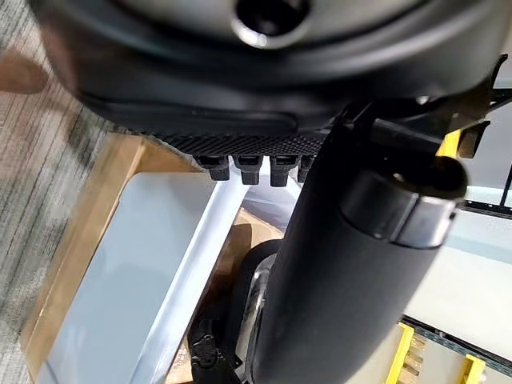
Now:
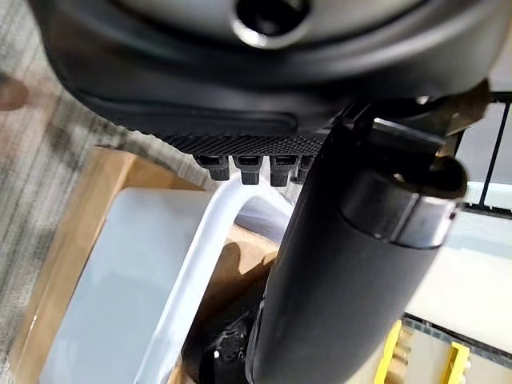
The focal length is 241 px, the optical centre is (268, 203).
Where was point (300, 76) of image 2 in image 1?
on the gripper
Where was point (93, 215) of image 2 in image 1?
[106, 200]
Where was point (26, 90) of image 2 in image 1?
[45, 73]
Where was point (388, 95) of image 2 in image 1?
on the gripper
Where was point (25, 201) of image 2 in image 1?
[41, 184]
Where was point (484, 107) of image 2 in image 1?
on the gripper
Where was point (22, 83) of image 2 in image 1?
[42, 67]
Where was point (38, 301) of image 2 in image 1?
[50, 282]
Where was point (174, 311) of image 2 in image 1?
[180, 290]
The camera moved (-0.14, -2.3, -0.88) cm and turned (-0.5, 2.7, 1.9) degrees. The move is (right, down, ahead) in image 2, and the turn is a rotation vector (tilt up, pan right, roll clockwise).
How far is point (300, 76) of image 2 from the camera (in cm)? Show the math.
Same point in image 1: it moves with the camera, so can't triangulate
Depth: about 4.6 cm
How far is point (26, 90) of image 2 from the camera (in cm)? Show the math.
Same point in image 1: (45, 73)
Lens distortion: too large to triangulate
Depth: about 42.3 cm
